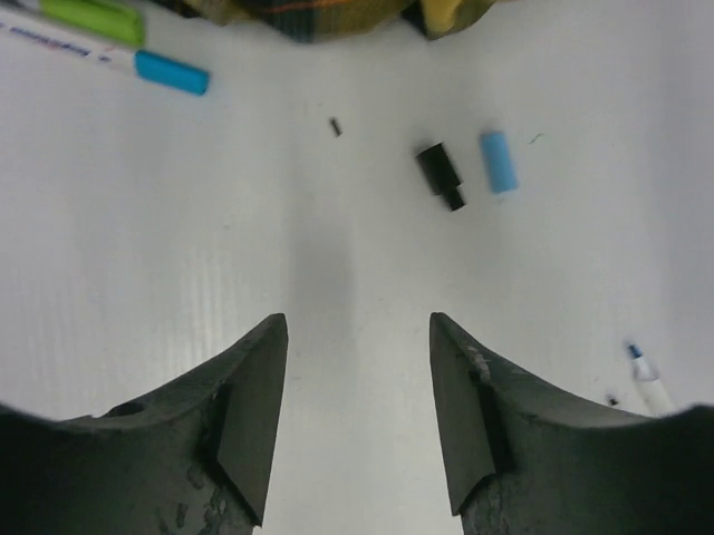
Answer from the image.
the blue cap located at (x=154, y=67) horizontal side vs hand - left
the pen located at (x=26, y=27) left or right of hand - left
